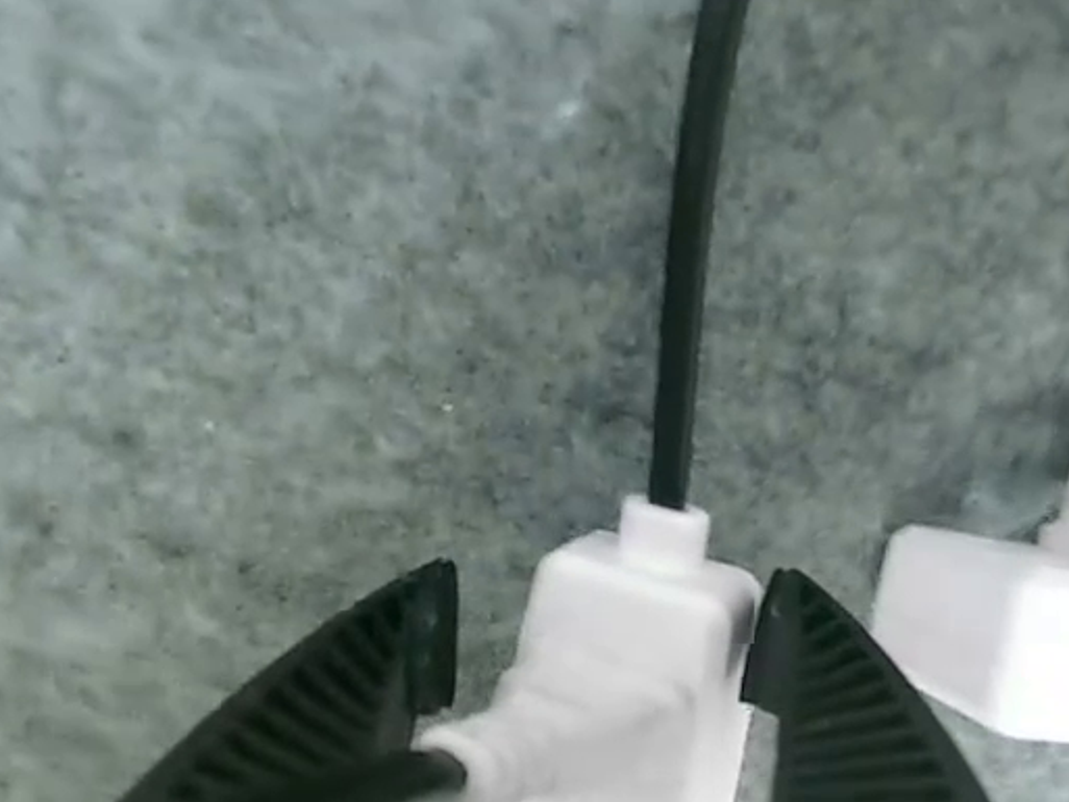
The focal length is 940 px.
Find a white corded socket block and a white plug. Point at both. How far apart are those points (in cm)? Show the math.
White corded socket block: at (1055, 642), depth: about 11.3 cm
White plug: at (630, 594), depth: about 11.7 cm
Gap across the image: about 5.1 cm
Depth gap = 11.7 - 11.3 = 0.4 cm
Distance = sqrt(gap across the image^2 + depth gap^2) = sqrt(5.1^2 + 0.4^2) = 5.1 cm
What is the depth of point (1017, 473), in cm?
14.3
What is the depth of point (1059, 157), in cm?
12.8
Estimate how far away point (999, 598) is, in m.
0.115
